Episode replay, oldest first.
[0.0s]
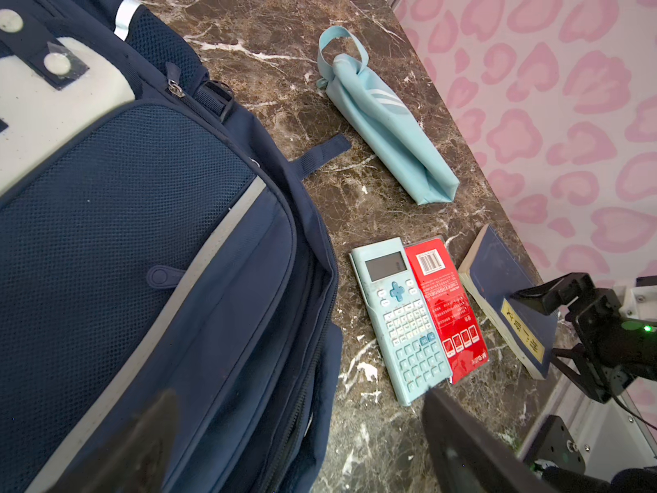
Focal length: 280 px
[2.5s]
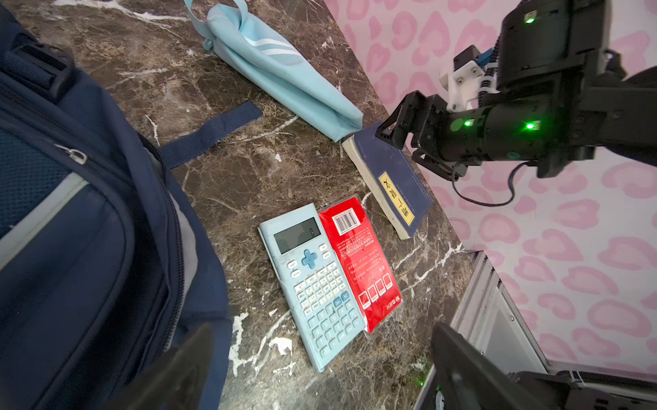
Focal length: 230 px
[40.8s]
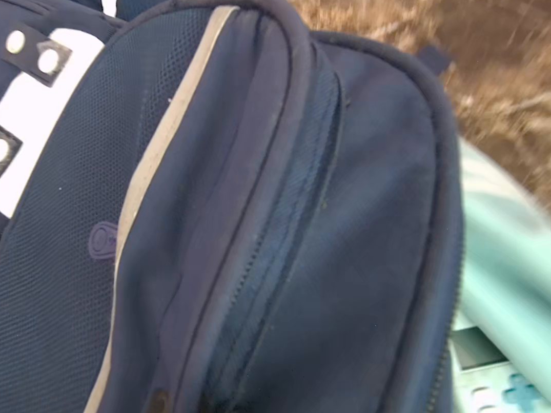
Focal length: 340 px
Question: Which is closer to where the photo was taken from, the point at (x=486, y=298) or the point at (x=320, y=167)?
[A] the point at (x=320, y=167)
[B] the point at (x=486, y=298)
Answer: [A]

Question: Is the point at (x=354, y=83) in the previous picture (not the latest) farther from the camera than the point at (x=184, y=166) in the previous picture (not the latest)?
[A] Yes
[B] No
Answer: [A]

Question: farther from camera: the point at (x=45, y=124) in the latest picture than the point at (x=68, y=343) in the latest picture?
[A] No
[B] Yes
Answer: [B]

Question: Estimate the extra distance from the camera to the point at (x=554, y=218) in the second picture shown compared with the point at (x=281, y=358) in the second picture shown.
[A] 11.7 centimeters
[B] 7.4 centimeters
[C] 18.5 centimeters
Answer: [C]

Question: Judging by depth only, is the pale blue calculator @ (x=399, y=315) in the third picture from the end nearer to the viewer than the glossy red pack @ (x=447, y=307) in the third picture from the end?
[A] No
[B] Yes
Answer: [B]

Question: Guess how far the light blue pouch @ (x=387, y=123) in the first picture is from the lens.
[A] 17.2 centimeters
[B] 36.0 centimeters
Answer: [B]

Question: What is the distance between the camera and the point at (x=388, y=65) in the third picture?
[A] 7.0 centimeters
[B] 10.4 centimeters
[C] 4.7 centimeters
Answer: [B]

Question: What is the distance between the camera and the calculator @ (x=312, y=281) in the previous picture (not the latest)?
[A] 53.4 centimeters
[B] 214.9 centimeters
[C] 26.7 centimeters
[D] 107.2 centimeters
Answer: [C]

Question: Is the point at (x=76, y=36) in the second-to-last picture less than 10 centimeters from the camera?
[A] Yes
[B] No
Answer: [B]

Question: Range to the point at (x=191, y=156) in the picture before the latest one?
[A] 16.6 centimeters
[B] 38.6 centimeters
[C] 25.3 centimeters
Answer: [C]

